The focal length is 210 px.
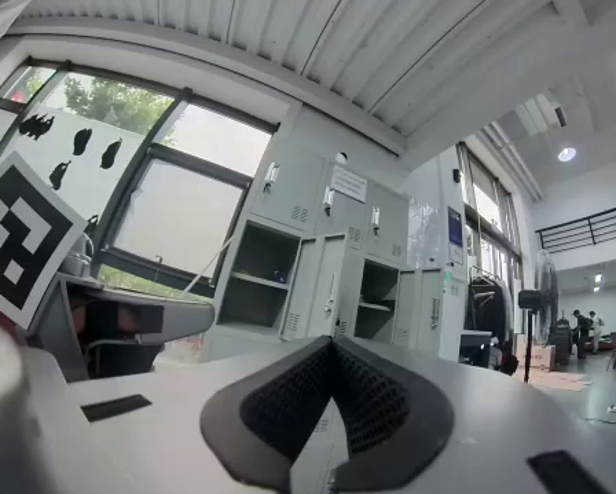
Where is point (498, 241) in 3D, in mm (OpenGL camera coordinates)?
(3866, 62, -3207)

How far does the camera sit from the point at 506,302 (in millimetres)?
1694

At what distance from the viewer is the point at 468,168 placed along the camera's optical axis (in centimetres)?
319.4

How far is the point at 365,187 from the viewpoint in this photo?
3.517 ft

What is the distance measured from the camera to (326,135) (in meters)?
1.60

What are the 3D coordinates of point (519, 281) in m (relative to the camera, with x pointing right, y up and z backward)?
(4.859, -0.900, -3.376)

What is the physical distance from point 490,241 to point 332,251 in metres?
4.03

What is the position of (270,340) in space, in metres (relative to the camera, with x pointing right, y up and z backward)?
(-0.147, -0.353, -0.759)

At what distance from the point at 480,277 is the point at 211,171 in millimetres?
3002

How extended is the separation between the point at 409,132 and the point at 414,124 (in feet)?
0.39

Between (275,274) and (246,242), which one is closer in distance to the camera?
(275,274)

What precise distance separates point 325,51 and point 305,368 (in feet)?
6.44

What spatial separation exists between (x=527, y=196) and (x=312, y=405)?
7.78 m

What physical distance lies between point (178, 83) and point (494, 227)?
5226 mm

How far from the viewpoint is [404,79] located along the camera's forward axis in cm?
126.5

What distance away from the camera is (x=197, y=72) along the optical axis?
1294 mm

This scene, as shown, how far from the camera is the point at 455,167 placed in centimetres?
241.6

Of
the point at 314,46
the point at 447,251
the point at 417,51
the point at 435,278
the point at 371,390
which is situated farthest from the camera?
the point at 447,251

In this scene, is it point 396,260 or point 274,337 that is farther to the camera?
point 396,260

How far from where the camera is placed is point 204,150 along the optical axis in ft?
5.09

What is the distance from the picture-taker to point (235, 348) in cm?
71.1

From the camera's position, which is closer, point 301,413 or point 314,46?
point 301,413

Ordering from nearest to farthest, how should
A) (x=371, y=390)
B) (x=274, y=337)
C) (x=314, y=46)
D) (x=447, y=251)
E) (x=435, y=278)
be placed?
(x=371, y=390)
(x=274, y=337)
(x=435, y=278)
(x=314, y=46)
(x=447, y=251)
